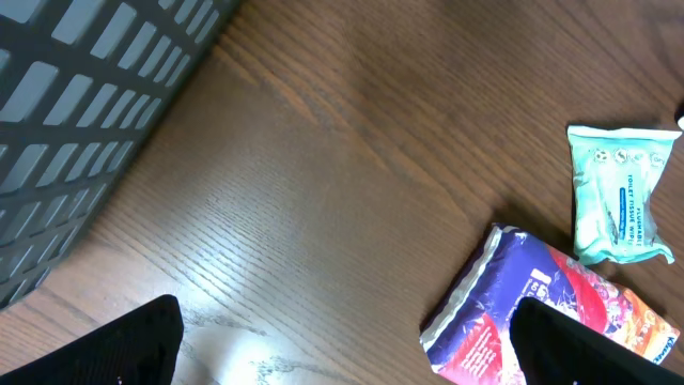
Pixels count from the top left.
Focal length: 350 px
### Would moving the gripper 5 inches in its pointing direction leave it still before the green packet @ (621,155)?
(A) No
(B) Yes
B

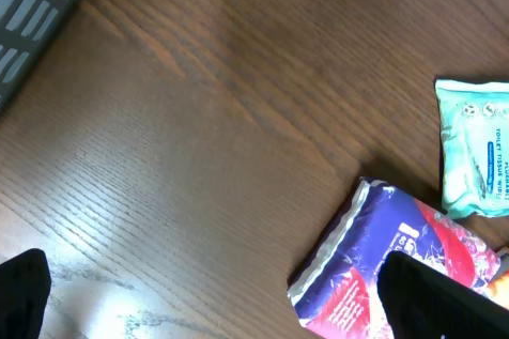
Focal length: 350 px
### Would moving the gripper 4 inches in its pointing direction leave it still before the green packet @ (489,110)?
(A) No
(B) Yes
B

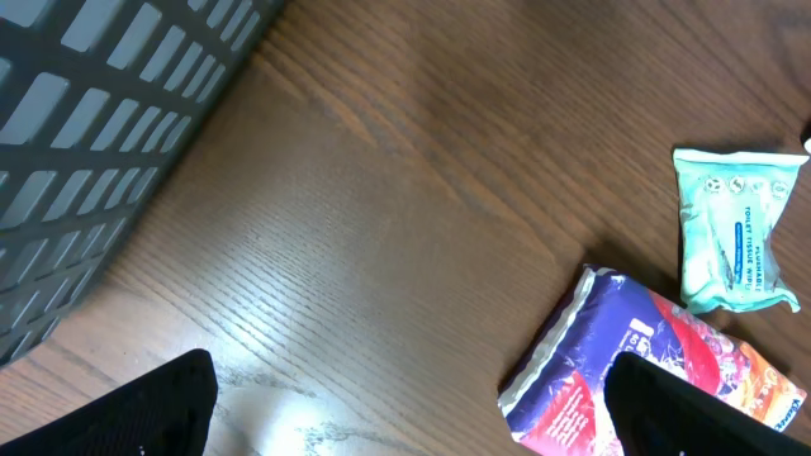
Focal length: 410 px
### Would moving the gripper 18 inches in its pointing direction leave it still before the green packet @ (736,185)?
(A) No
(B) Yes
A

